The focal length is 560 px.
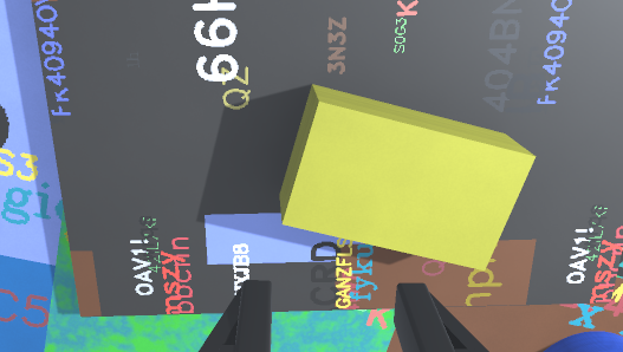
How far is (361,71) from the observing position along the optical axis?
207mm

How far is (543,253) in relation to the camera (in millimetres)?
244

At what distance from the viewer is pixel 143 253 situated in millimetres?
228

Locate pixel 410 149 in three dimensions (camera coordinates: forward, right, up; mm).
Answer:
(193, 33, 9)

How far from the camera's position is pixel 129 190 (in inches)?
8.54

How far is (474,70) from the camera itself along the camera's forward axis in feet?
0.693

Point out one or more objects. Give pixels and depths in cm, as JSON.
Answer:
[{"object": "block", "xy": [401, 178], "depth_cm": 19.7}, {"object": "book", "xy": [364, 13], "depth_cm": 20.0}]

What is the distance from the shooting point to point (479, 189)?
20.1 centimetres

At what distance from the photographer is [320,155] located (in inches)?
7.53

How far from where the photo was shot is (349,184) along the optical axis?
0.644 feet
